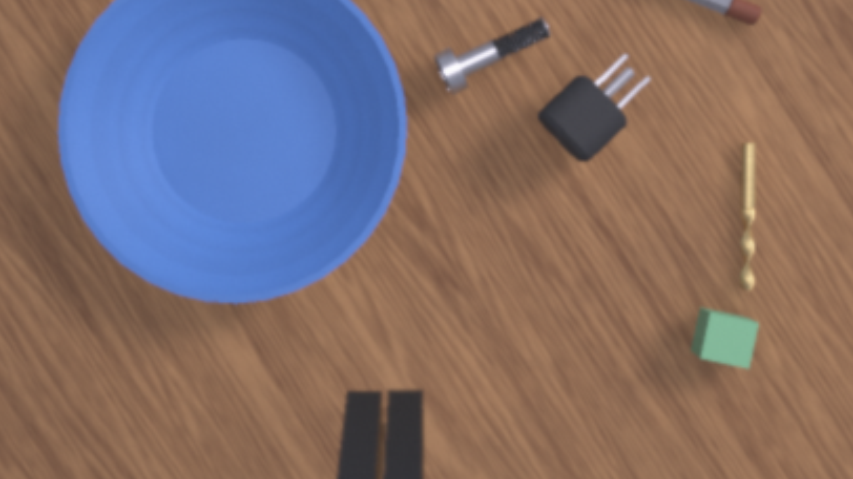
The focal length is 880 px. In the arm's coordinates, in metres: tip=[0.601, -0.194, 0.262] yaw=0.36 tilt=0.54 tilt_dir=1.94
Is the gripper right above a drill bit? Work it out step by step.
Drill bit: at (746, 213)
Spot straight below the gripper: (426, 266)
Gap right in the picture ≈ 0.137 m
Gap up in the picture ≈ 0.020 m
Picture right, in the arm's axes = (cos(yaw), sin(yaw)) = (cos(0.36), sin(0.36)) = (0.936, 0.352)
Picture up, in the arm's axes = (-sin(yaw), cos(yaw)) = (-0.352, 0.936)
Move = gap right · picture right + gap up · picture up = 0.137 · (0.936, 0.352) + 0.020 · (-0.352, 0.936) = (0.121, 0.067) m
New position = tip + move = (0.601, -0.194) + (0.121, 0.067) = (0.722, -0.127) m
Distance to move = √(0.121² + 0.067²) = 0.138 m
Lined up (within 0.02 m)? 0.138 ≥ 0.02, so no
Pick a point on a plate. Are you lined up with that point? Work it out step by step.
Plate: at (232, 129)
Spot straight below the gripper: (426, 266)
Gap right in the picture ≈ -0.082 m
Gap up in the picture ≈ 0.061 m
Picture right, in the arm's axes = (cos(yaw), sin(yaw)) = (cos(0.36), sin(0.36)) = (0.936, 0.352)
Picture up, in the arm's axes = (-sin(yaw), cos(yaw)) = (-0.352, 0.936)
Move = gap right · picture right + gap up · picture up = -0.082 · (0.936, 0.352) + 0.061 · (-0.352, 0.936) = (-0.098, 0.028) m
New position = tip + move = (0.601, -0.194) + (-0.098, 0.028) = (0.503, -0.166) m
Distance to move = √((-0.098)² + 0.028²) = 0.102 m
Lined up (within 0.02 m)? 0.102 ≥ 0.02, so no
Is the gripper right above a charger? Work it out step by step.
Charger: at (587, 114)
Spot straight below the gripper: (426, 266)
Gap right in the picture ≈ 0.066 m
Gap up in the picture ≈ 0.062 m
Picture right, in the arm's axes = (cos(yaw), sin(yaw)) = (cos(0.36), sin(0.36)) = (0.936, 0.352)
Picture up, in the arm's axes = (-sin(yaw), cos(yaw)) = (-0.352, 0.936)
Move = gap right · picture right + gap up · picture up = 0.066 · (0.936, 0.352) + 0.062 · (-0.352, 0.936) = (0.040, 0.081) m
New position = tip + move = (0.601, -0.194) + (0.040, 0.081) = (0.641, -0.113) m
Distance to move = √(0.040² + 0.081²) = 0.090 m
Lined up (within 0.02 m)? 0.090 ≥ 0.02, so no
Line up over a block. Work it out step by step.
Block: at (723, 337)
Spot straight below the gripper: (426, 266)
Gap right in the picture ≈ 0.122 m
Gap up in the picture ≈ -0.030 m
Picture right, in the arm's axes = (cos(yaw), sin(yaw)) = (cos(0.36), sin(0.36)) = (0.936, 0.352)
Picture up, in the arm's axes = (-sin(yaw), cos(yaw)) = (-0.352, 0.936)
Move = gap right · picture right + gap up · picture up = 0.122 · (0.936, 0.352) + (-0.030) · (-0.352, 0.936) = (0.125, 0.015) m
New position = tip + move = (0.601, -0.194) + (0.125, 0.015) = (0.726, -0.179) m
Distance to move = √(0.125² + 0.015²) = 0.126 m
Lined up to begin with (within 0.02 m)? 0.126 ≥ 0.02, so no
